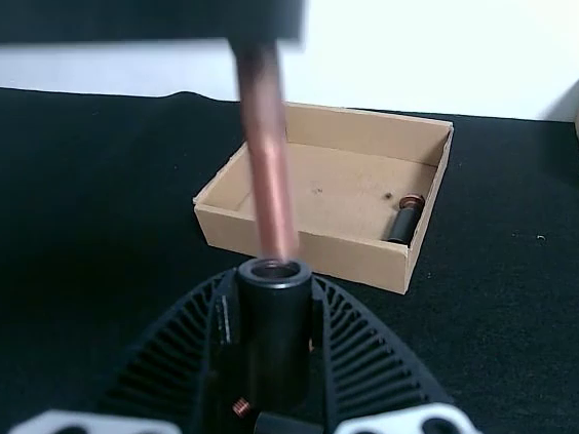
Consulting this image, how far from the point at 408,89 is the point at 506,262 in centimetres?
20.8

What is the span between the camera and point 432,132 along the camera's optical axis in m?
0.380

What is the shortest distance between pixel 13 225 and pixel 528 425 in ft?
1.360

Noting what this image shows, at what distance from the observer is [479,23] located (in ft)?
1.312

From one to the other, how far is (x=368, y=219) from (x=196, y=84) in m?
0.270

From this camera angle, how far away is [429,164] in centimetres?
40.0

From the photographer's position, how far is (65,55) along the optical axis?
1.767ft

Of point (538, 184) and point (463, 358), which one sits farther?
point (538, 184)

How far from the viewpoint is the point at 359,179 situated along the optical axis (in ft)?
1.313

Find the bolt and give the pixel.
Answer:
(270, 162)

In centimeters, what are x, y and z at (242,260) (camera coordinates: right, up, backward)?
(-3.5, -3.2, -34.7)

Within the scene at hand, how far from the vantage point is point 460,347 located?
27.6cm

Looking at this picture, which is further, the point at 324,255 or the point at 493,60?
the point at 493,60

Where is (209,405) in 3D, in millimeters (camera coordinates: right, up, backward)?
(-15, -35, -88)

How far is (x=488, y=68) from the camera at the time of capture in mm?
422

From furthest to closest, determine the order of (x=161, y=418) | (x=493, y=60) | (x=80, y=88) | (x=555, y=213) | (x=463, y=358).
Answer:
(x=80, y=88) → (x=493, y=60) → (x=555, y=213) → (x=463, y=358) → (x=161, y=418)

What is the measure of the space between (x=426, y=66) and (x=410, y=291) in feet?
0.763

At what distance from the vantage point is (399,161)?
0.409m
